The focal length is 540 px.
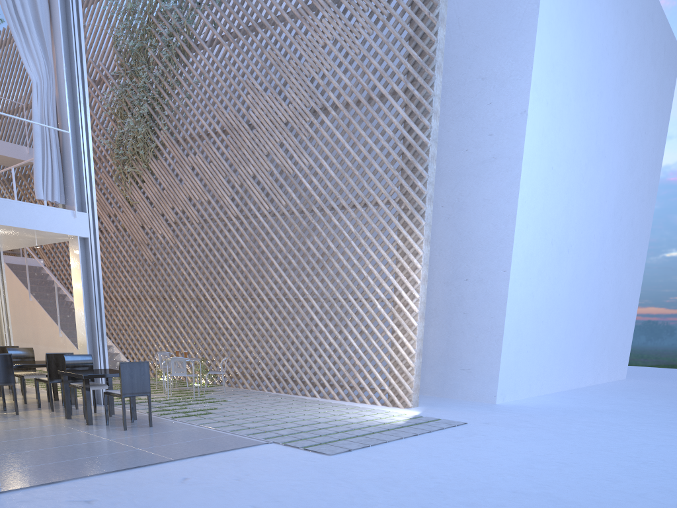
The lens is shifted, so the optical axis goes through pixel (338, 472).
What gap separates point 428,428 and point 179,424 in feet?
5.52

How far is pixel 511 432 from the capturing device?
3806mm

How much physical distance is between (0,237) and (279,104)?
2.61 m

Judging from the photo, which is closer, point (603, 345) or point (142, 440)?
point (142, 440)

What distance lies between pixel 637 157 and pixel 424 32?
14.9 ft

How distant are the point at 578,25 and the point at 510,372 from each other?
10.5ft

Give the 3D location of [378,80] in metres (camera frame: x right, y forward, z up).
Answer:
(0.32, 4.35, 3.13)

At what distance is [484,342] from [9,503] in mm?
4354

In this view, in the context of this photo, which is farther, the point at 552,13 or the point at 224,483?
the point at 552,13

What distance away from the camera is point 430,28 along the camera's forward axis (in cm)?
408

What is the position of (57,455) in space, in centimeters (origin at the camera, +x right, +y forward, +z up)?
(-139, 269, 9)

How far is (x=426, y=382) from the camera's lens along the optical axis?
18.7 ft

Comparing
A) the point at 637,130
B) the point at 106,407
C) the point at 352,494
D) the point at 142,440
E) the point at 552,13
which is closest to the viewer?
the point at 352,494

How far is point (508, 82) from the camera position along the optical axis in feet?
15.3

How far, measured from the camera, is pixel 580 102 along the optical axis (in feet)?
17.7

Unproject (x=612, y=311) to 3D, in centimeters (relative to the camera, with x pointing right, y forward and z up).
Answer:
(384, 763, 226)

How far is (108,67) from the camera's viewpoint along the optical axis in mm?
5992

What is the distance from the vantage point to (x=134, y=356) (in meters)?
6.63

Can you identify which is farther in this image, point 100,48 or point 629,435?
point 100,48

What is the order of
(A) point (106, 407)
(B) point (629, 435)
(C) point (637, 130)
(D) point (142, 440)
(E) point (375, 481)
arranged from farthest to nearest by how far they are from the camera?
1. (C) point (637, 130)
2. (B) point (629, 435)
3. (A) point (106, 407)
4. (D) point (142, 440)
5. (E) point (375, 481)

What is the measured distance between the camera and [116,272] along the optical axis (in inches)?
260

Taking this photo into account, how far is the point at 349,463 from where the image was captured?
109 inches

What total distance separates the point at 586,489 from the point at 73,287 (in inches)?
150
